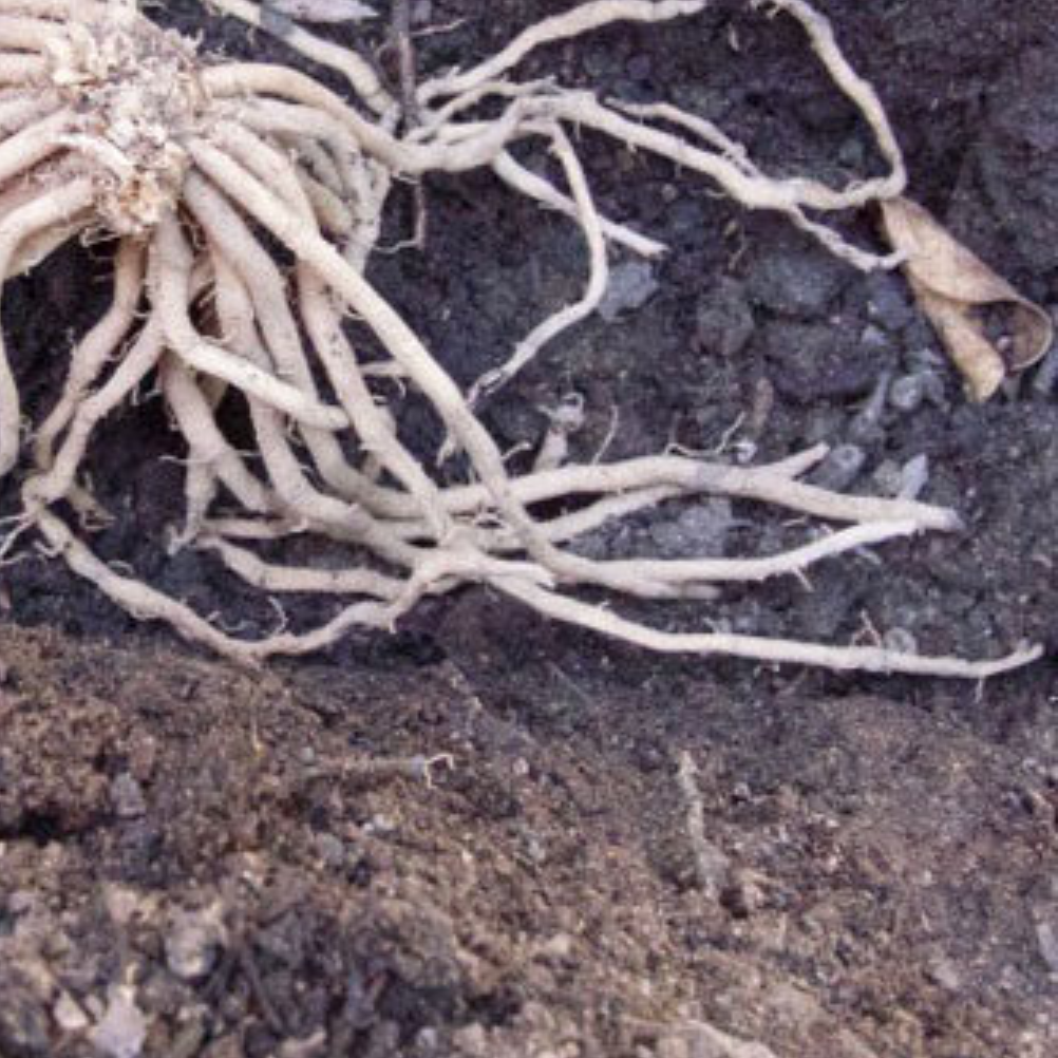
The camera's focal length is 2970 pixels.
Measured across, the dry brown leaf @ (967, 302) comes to 2 centimetres.
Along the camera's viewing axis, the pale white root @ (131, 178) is 62 centimetres out.
